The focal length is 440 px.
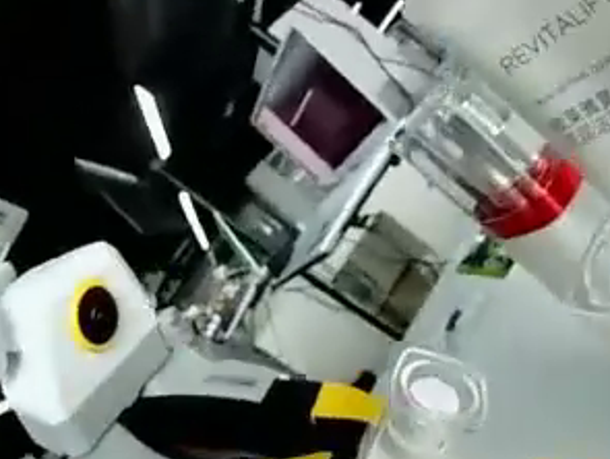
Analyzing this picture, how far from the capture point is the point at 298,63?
2.334 ft

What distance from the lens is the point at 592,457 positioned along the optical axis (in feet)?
0.500

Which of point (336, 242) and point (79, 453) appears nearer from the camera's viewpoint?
point (79, 453)

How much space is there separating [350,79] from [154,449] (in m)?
0.611

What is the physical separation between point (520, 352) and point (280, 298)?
1476 millimetres

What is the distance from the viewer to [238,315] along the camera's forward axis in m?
1.420

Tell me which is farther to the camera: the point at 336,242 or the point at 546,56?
the point at 336,242

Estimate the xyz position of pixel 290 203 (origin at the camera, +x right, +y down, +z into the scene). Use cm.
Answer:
(-17.9, -30.8, 527.4)

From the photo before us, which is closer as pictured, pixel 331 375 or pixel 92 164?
pixel 92 164

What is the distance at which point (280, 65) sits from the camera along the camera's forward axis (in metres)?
0.750

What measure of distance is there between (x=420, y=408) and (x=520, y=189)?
2.70 inches

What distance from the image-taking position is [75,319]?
14.8 cm

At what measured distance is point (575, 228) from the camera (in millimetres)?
106

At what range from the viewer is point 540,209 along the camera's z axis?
11.0cm

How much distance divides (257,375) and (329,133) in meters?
0.666

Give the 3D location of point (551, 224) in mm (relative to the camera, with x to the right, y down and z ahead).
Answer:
(69, -2, 109)

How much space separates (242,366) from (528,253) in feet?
0.432

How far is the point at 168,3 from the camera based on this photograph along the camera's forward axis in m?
0.629

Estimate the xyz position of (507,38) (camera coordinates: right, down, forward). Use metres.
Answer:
(0.040, -0.042, 0.079)

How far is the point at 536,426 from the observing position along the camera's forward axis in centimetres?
20.2

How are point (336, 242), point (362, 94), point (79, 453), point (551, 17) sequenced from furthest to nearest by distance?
point (362, 94), point (336, 242), point (79, 453), point (551, 17)

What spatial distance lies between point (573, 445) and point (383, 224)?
6.027ft

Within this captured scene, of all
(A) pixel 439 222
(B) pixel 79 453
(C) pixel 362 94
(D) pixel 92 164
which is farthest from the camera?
(A) pixel 439 222
